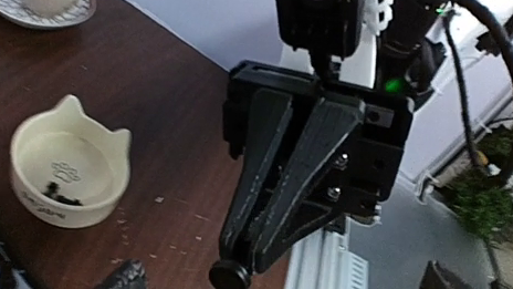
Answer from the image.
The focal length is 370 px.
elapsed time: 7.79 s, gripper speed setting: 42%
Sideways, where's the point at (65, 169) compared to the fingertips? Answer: My estimate is 0.233 meters to the left.
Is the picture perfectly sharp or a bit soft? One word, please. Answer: Soft
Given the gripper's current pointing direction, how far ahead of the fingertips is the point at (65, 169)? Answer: 0.216 meters along the approach axis.
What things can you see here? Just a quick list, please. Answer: Cat-eared bowl, robot gripper, plate, table, cables, greenery
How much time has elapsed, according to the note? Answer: 7.79 s
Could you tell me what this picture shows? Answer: A black robot gripper reaches over a dark brown wooden table where a cream bowl with cat ears and a paw print holds a few small dark bits.
